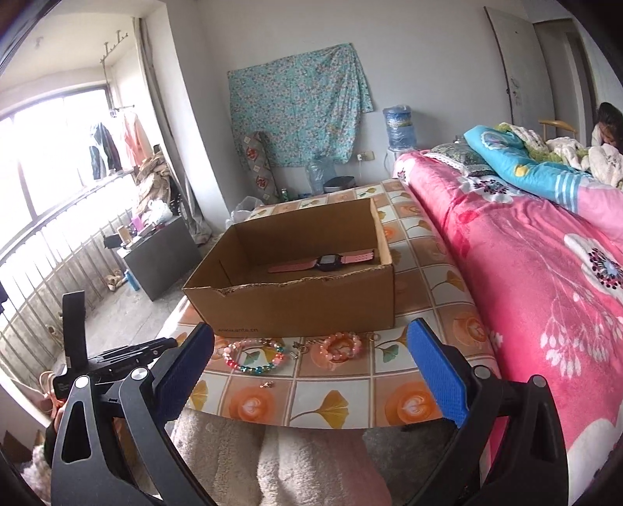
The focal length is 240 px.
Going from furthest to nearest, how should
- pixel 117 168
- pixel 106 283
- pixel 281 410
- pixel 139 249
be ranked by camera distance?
pixel 106 283 → pixel 117 168 → pixel 139 249 → pixel 281 410

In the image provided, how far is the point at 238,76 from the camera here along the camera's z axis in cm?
176.9

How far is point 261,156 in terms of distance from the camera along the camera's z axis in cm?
207.3

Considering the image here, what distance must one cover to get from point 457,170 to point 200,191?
6.432ft

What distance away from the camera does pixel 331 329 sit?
12.87 inches

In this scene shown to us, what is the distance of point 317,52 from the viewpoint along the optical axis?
62.25 inches

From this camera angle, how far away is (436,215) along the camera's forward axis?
22.35 inches

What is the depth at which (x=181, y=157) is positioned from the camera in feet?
5.70

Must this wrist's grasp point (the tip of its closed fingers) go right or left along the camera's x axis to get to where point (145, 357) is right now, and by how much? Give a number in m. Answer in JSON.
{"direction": "left", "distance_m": 0.181}

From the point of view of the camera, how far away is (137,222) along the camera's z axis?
1527 millimetres

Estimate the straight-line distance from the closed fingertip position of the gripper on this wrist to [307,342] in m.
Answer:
0.23

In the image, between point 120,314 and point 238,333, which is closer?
point 238,333

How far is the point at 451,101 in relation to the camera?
5.353 feet

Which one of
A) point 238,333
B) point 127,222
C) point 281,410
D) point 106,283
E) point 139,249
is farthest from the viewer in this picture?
point 127,222

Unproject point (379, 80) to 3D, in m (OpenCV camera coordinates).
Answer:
(0.642, -1.612, 1.678)

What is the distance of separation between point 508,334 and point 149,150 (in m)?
3.01

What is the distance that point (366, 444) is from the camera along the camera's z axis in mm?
219

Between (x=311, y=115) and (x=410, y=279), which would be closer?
(x=410, y=279)

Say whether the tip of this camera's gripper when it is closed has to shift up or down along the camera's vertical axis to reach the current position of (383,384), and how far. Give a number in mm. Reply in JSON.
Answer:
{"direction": "down", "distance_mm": 116}

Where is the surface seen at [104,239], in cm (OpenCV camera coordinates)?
(-185.8, -15.9, 157.8)

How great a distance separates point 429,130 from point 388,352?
2318 mm

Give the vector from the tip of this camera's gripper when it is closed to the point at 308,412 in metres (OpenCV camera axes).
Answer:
(-0.003, 0.149, 0.113)

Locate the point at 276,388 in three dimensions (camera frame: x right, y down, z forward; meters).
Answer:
(-0.044, 0.174, 0.282)

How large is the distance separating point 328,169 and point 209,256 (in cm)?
191.9

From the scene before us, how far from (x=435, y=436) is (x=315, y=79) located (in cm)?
240.8

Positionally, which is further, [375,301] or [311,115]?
[311,115]

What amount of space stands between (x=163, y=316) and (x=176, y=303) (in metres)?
0.13
